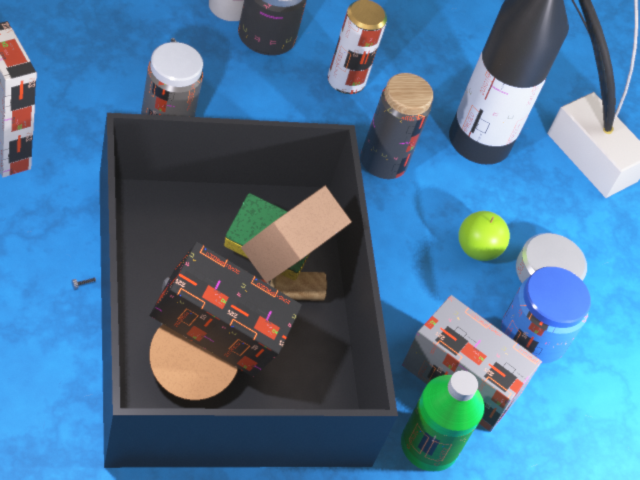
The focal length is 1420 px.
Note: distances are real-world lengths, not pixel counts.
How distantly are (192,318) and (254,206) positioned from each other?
194 millimetres

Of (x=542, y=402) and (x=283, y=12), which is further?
(x=283, y=12)

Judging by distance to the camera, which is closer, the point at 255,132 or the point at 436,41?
the point at 255,132

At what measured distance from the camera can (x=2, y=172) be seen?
1.72 m

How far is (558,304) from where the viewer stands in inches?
65.52

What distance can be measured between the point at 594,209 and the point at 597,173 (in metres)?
0.05

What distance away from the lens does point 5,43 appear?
63.65 inches

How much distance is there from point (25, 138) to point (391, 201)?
0.47m

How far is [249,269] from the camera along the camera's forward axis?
67.66 inches

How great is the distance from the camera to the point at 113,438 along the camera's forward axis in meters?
1.48

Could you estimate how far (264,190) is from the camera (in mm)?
1794

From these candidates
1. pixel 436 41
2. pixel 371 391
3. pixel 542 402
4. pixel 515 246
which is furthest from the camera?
pixel 436 41

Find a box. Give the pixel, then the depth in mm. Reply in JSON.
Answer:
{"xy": [15, 104], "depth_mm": 1629}

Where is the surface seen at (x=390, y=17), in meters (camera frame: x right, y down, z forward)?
(0.101, -0.318, 2.025)

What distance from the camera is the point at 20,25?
1877mm

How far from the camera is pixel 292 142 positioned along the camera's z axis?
173.4cm

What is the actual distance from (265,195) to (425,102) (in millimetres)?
233

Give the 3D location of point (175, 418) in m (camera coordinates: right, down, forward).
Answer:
(-0.149, 0.183, 1.458)
